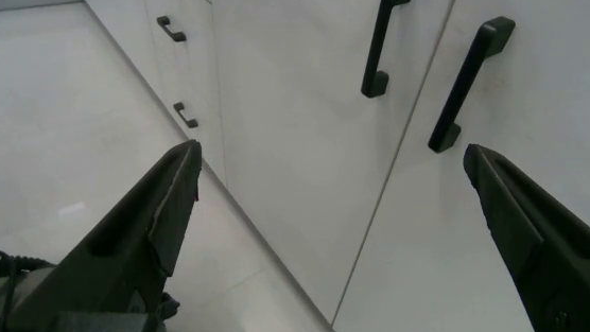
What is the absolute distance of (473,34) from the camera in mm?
236

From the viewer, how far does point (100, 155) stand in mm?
1060

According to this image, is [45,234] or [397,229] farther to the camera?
[45,234]

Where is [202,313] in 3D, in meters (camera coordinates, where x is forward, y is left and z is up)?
(0.753, 0.197, -0.314)

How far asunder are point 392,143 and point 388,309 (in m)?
0.237

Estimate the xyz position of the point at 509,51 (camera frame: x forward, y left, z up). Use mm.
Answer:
(221, -141, 75)

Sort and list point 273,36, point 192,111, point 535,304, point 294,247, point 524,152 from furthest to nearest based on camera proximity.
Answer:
point 192,111
point 294,247
point 273,36
point 524,152
point 535,304

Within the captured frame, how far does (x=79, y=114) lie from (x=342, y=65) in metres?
1.133

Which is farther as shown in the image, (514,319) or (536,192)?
(514,319)

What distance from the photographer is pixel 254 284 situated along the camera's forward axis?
802 mm

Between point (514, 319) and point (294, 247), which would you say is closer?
point (514, 319)

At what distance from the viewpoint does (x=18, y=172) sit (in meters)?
1.001

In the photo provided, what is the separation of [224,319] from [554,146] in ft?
2.303

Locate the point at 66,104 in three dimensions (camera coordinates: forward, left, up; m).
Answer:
(1.214, 0.781, 0.211)

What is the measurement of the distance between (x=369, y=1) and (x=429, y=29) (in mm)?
65

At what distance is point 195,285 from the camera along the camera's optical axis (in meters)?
0.794

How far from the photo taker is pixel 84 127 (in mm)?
1138

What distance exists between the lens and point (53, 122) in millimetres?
1151

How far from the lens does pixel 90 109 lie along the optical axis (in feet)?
3.946

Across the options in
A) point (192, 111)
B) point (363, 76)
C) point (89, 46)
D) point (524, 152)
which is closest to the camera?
point (524, 152)

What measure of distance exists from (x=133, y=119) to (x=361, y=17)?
1.053 m

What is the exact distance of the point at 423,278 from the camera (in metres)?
0.372

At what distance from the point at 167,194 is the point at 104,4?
146.3cm
